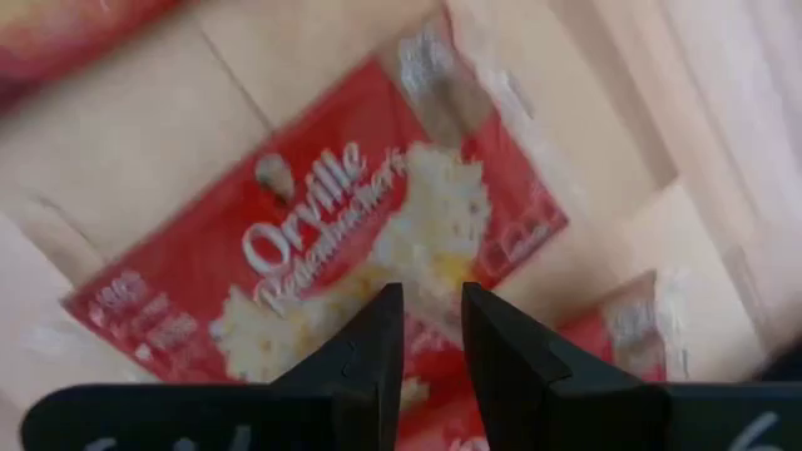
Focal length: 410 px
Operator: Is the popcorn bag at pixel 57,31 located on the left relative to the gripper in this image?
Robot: yep
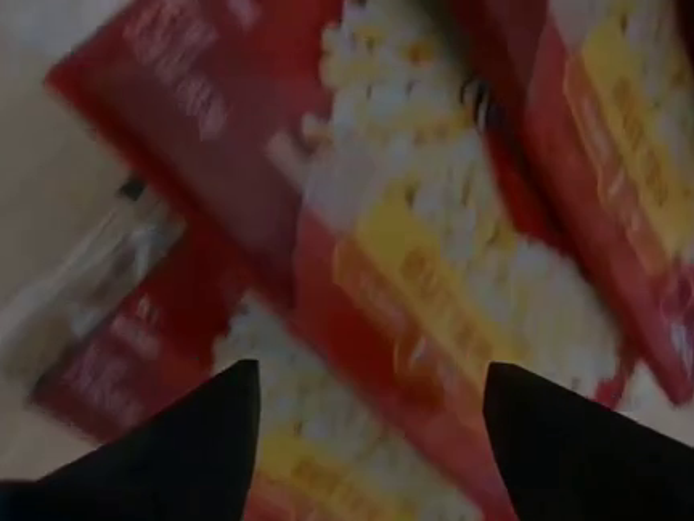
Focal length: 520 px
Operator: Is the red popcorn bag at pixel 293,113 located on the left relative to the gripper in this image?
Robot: yep
